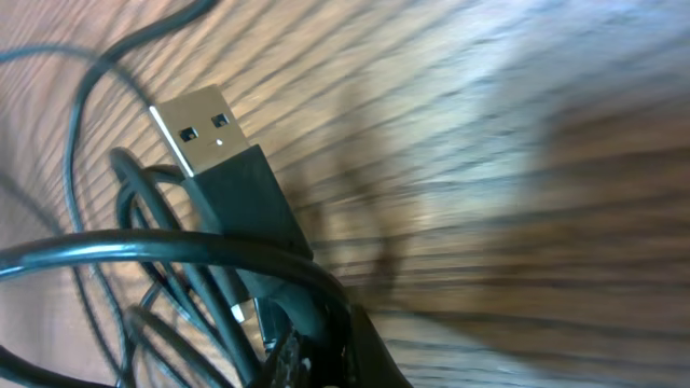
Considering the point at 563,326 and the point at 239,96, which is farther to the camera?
the point at 239,96

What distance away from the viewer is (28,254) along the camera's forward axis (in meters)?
0.071

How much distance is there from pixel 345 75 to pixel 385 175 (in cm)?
3.0

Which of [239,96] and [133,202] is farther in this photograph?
[133,202]

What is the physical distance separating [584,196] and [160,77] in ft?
0.501

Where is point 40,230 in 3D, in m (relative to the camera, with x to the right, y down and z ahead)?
(-0.222, 0.028, 0.255)

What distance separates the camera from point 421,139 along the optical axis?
0.090m

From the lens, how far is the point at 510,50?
0.075m

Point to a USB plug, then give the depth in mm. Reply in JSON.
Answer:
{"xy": [206, 128], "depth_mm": 80}

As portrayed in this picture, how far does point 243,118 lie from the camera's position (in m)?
0.122

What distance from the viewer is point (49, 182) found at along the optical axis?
0.229 m

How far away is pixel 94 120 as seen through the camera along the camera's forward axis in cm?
18.0

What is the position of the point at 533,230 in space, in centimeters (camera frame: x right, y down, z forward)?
(4.4, 0.9, 7.9)

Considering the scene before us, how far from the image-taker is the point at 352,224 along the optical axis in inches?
4.16

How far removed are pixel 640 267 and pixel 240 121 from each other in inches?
4.59

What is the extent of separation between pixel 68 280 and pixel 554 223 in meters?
0.296

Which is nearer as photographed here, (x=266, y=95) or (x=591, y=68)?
(x=591, y=68)

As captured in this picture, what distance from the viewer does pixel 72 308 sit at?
25.0 cm
